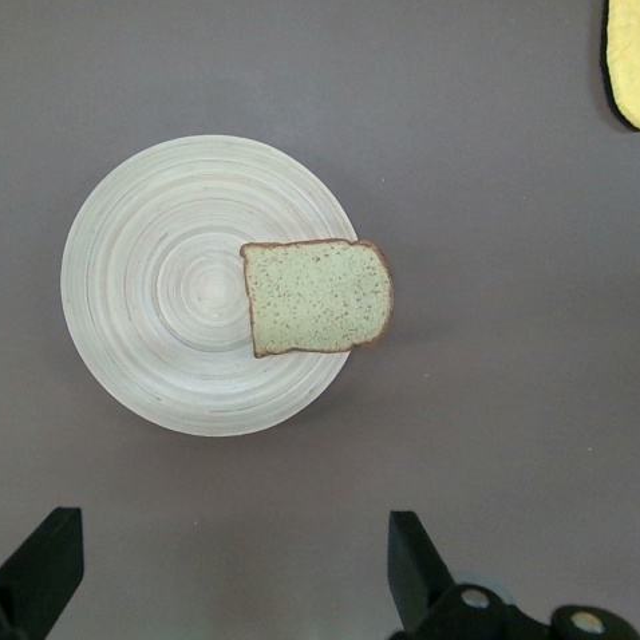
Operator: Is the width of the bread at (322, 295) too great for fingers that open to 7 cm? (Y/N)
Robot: Y.
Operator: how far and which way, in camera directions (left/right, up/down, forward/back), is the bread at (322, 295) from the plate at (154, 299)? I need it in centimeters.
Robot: 16.9 cm right; 0.2 cm up; 4.1 cm back.
